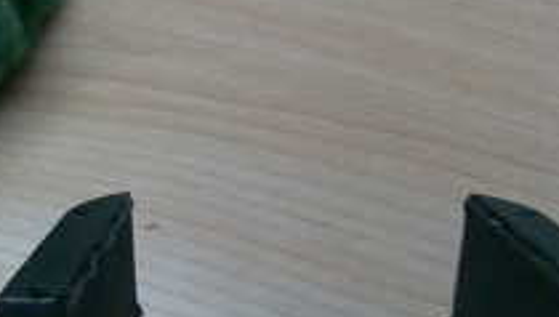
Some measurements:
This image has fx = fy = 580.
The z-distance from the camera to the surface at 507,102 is 17.7 centimeters.
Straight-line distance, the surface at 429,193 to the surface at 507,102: 4.2 centimeters.
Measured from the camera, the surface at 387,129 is 17.2 centimeters away.
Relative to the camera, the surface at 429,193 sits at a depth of 15.8 centimeters.
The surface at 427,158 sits 16.5 centimeters from the camera.
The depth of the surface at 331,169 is 16.4 centimeters.
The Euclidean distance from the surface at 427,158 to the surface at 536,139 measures 3.2 centimeters.
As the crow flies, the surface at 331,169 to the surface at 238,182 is 2.6 centimeters.
